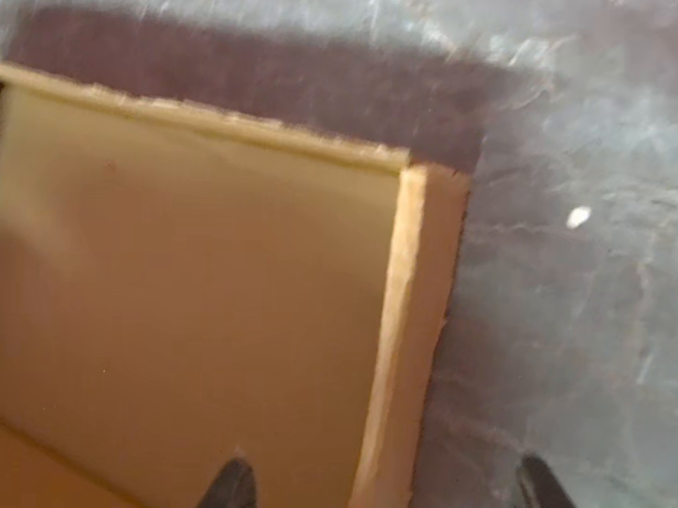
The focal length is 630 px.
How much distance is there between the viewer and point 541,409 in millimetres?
222

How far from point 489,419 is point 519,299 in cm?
4.0

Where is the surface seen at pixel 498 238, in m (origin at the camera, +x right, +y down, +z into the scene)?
(0.057, -0.006, 0.227)

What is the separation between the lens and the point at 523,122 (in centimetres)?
22.1

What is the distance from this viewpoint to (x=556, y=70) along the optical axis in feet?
0.707

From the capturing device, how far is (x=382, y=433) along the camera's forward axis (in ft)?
0.625

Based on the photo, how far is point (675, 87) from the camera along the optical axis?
19.8cm

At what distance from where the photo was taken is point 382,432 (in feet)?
0.625

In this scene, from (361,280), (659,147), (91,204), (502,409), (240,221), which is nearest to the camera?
(659,147)

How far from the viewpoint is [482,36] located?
0.747 feet

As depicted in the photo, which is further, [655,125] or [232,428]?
[232,428]

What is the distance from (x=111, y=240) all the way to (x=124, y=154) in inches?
1.54

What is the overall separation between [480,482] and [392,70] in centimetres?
14.3

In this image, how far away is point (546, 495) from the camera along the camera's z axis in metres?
0.090

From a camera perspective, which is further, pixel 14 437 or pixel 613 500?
pixel 14 437

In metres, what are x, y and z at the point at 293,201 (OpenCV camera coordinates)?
(-0.018, -0.022, 0.264)

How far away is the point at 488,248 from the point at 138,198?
168mm

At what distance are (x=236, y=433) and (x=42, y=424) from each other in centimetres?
11.2

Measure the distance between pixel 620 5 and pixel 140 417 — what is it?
253mm

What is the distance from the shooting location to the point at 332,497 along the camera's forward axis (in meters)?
0.257

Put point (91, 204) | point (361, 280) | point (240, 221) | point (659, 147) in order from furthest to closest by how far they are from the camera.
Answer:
1. point (91, 204)
2. point (240, 221)
3. point (361, 280)
4. point (659, 147)

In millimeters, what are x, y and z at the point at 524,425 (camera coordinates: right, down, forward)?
(64, 52, 224)

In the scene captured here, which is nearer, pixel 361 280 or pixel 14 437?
pixel 361 280
